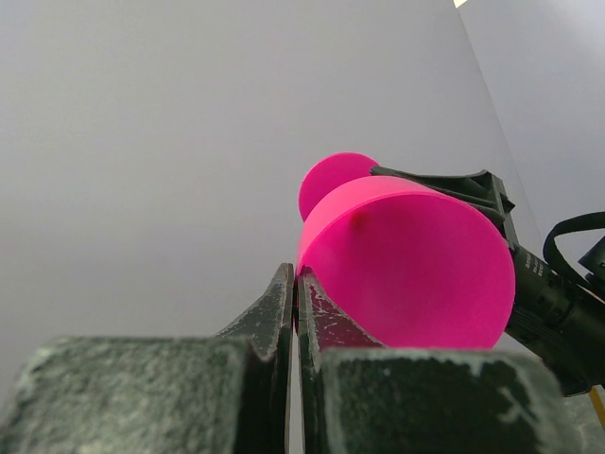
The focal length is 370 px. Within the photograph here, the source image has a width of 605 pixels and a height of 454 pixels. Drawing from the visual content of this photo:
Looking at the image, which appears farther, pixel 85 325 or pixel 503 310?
pixel 85 325

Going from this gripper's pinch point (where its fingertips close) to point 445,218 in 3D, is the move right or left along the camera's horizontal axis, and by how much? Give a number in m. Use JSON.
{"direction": "right", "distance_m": 0.062}

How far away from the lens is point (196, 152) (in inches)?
24.84

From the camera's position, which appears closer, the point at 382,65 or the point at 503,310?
the point at 503,310

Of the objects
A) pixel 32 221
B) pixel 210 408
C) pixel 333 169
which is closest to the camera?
pixel 210 408

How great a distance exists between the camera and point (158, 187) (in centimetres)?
60.7

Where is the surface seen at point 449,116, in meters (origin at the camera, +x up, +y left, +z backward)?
(0.270, -0.354, -0.881)

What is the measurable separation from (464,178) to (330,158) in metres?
0.098

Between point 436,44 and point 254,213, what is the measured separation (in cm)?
63.7

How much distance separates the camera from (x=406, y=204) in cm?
17.7

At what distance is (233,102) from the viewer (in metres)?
0.663

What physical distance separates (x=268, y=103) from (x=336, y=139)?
0.151 metres

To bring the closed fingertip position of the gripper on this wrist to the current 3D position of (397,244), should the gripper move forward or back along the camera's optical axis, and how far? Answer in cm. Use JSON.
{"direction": "forward", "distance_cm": 3.9}

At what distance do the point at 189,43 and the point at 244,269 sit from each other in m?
0.402

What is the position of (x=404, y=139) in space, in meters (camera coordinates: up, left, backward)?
(0.198, -0.226, -0.814)

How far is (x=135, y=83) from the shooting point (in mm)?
598

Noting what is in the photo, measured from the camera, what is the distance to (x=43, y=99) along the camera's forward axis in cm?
54.8

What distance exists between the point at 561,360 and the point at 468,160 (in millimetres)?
722

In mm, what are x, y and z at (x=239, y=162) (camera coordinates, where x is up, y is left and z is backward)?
(120, 110, -659)

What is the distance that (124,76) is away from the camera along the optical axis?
0.592m

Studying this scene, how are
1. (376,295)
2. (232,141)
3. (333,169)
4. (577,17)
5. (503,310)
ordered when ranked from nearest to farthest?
(503,310) → (376,295) → (333,169) → (232,141) → (577,17)

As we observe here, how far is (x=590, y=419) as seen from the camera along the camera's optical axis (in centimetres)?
68.1

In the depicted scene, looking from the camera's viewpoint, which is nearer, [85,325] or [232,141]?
[85,325]

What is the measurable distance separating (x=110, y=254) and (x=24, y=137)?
0.687ft

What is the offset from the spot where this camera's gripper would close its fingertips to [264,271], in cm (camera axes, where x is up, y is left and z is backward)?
(-5.7, 6.8, -51.5)

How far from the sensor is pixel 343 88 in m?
0.764

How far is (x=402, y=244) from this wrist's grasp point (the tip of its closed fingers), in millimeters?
63
